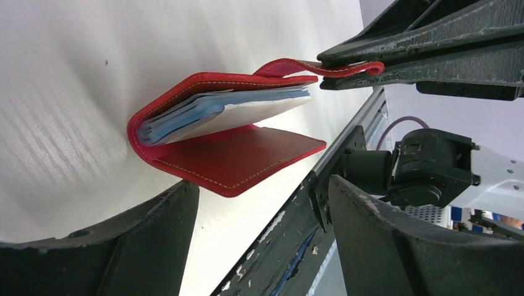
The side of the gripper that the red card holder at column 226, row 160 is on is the left.
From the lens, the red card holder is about 141mm away.
